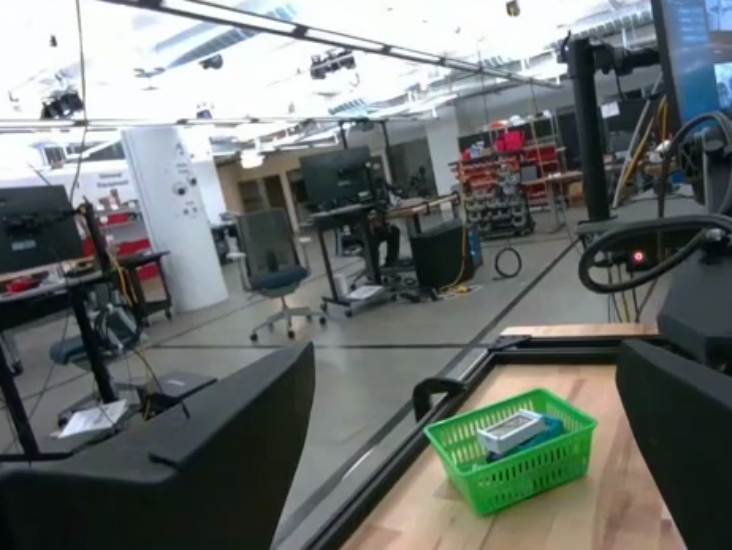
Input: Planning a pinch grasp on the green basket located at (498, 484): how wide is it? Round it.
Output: 0.16 m
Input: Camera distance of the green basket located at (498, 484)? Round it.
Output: 0.48 m
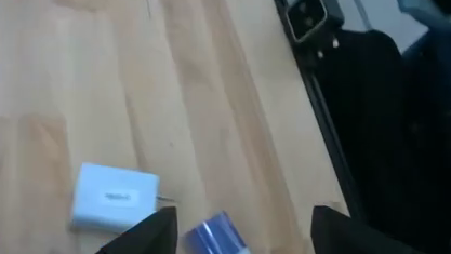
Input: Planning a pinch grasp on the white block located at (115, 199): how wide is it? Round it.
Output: 0.05 m
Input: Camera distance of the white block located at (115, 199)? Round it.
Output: 0.20 m
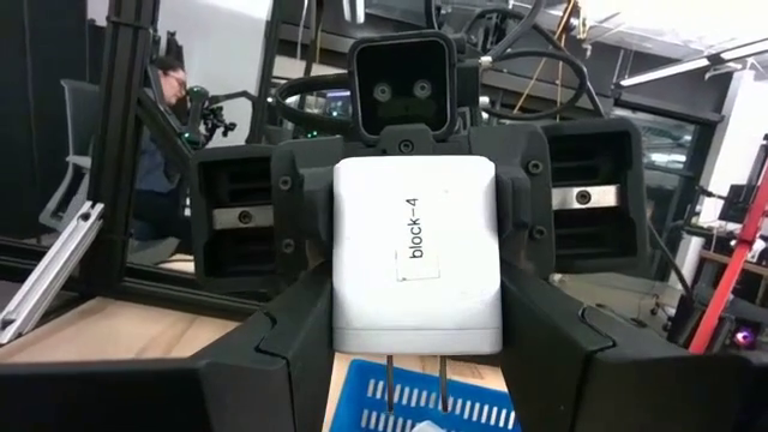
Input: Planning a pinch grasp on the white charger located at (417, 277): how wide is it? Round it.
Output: 0.04 m
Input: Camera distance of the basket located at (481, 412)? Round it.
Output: 0.30 m
